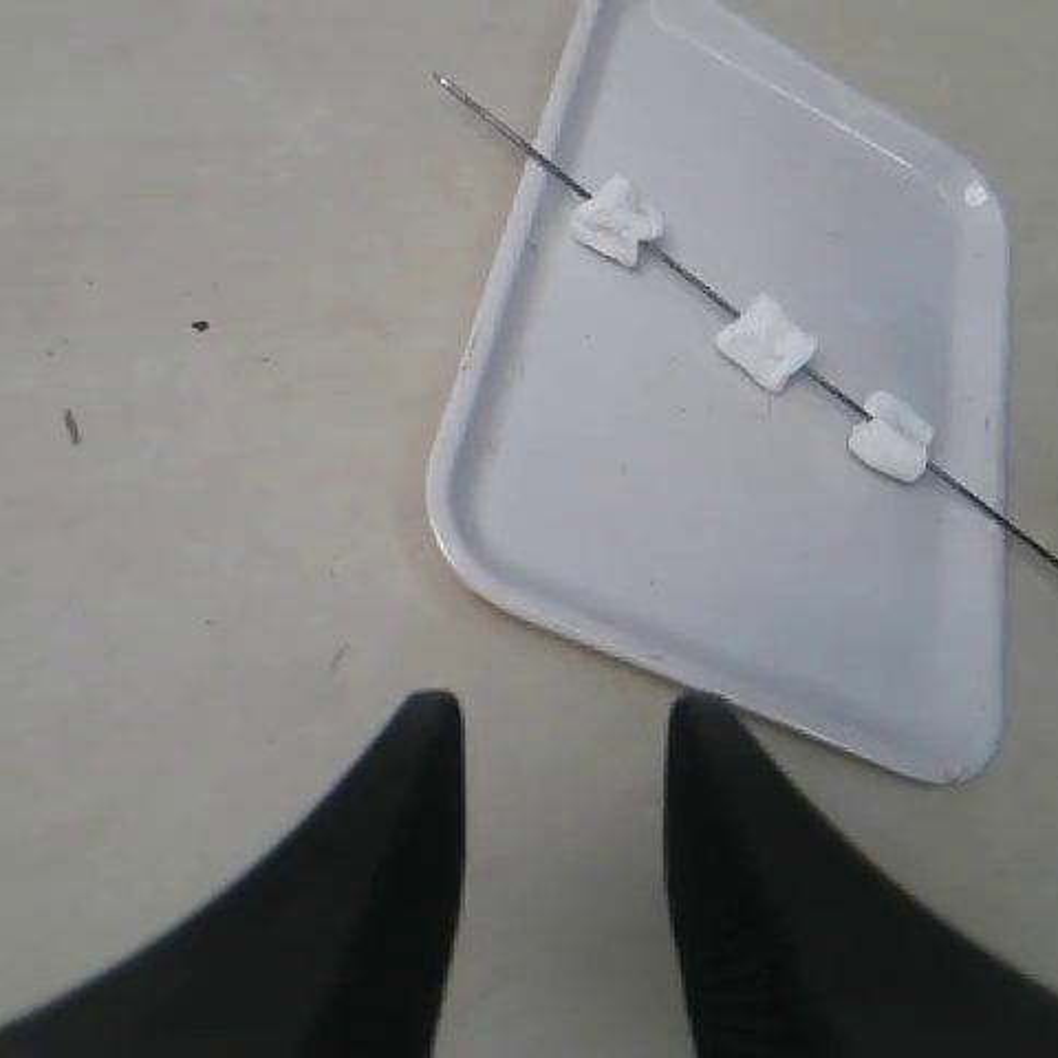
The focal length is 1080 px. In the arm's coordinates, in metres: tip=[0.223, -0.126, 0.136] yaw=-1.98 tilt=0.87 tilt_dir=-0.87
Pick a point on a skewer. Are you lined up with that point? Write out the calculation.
Skewer: at (695, 285)
Spot straight below the gripper: (257, 849)
Offset right in the image: about 0.125 m
Offset up in the image: about 0.182 m
Image right, in the arm's axes = (cos(yaw), sin(yaw)) = (cos(-1.98), sin(-1.98)) = (-0.398, -0.917)
Image up, in the arm's axes = (-sin(yaw), cos(yaw)) = (0.917, -0.398)
Move = offset right * image right + offset up * image up = 0.125 * (-0.398, -0.917) + 0.182 * (0.917, -0.398) = (0.117, -0.187) m
New position = tip + move = (0.223, -0.126) + (0.117, -0.187) = (0.340, -0.313) m
Distance to move = sqrt(0.117^2 + (-0.187)^2) = 0.221 m
Lined up (within 0.02 m)? 0.221 >= 0.02, so no
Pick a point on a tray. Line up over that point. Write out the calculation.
Tray: at (521, 554)
Spot straight below the gripper: (257, 849)
Offset right in the image: about 0.062 m
Offset up in the image: about 0.077 m
Image right, in the arm's axes = (cos(yaw), sin(yaw)) = (cos(-1.98), sin(-1.98)) = (-0.398, -0.917)
Image up, in the arm's axes = (-sin(yaw), cos(yaw)) = (0.917, -0.398)
Move = offset right * image right + offset up * image up = 0.062 * (-0.398, -0.917) + 0.077 * (0.917, -0.398) = (0.046, -0.087) m
New position = tip + move = (0.223, -0.126) + (0.046, -0.087) = (0.269, -0.213) m
Distance to move = sqrt(0.046^2 + (-0.087)^2) = 0.098 m
Lined up before the move (within 0.02 m)? 0.098 >= 0.02, so no
